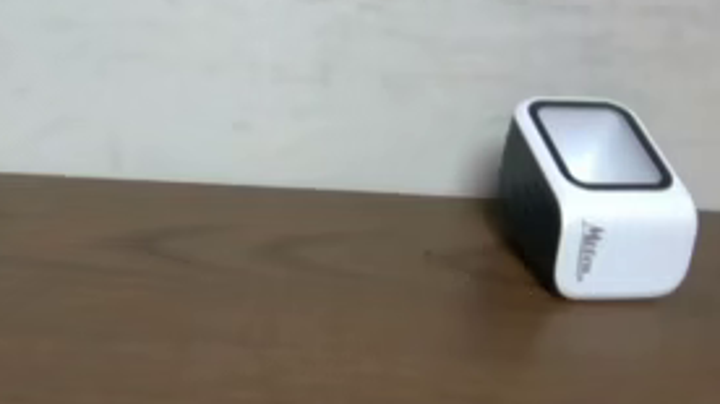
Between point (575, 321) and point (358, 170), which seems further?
point (358, 170)

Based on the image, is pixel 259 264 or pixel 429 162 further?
pixel 429 162

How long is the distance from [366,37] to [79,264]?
246mm

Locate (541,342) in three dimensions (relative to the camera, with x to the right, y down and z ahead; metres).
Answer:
(0.098, 0.079, 0.478)

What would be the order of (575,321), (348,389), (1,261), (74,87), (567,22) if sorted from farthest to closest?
(567,22) → (74,87) → (575,321) → (1,261) → (348,389)

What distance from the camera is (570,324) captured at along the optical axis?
0.50 meters

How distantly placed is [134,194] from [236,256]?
0.362 ft

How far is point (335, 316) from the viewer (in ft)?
1.54

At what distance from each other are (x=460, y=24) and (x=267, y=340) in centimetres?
27.2

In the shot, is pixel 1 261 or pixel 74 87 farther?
pixel 74 87

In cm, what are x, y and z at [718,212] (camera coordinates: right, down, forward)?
(26.8, 1.1, 69.0)

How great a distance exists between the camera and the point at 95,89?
572mm

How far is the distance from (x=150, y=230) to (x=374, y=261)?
0.14 metres

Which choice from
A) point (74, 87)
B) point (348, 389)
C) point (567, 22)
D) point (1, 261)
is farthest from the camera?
point (567, 22)

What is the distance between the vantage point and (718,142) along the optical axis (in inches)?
26.35

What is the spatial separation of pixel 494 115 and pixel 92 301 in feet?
1.05

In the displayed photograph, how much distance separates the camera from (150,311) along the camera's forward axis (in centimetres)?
44.8

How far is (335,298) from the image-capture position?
0.49m

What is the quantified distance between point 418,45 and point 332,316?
0.22 metres

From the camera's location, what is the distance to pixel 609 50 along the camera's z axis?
62.6 cm

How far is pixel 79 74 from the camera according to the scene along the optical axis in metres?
0.57

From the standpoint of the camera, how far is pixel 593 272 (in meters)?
0.52

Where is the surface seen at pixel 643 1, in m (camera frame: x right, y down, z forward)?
(0.184, -0.130, 0.615)
